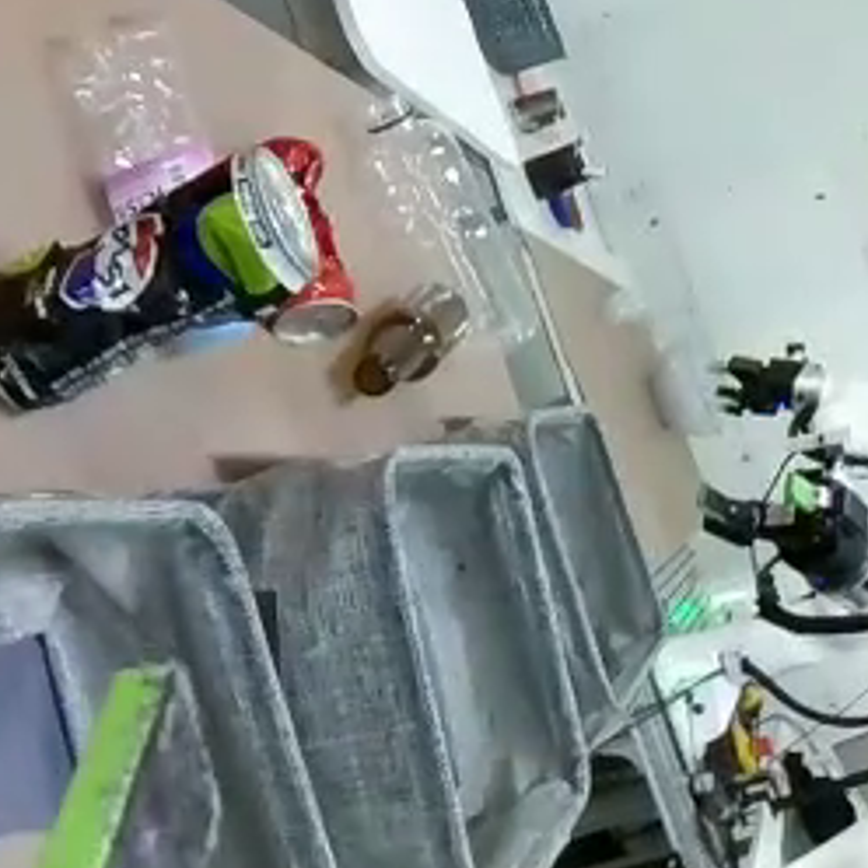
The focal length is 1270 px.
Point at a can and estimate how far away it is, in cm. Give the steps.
Position in the image: (222, 250)
Opposite edges: (123, 220), (180, 337)
Apparent span = √((180 − 123)² + (337 − 220)²) = 130 px
Physical span ≈ 4.8 cm
Depth = focal length × physical span / apparent span = 1270 × 4.8 / 130 = 46.9 cm
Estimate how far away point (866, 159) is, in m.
3.327
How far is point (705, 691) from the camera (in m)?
2.045
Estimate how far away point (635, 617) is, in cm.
111.1
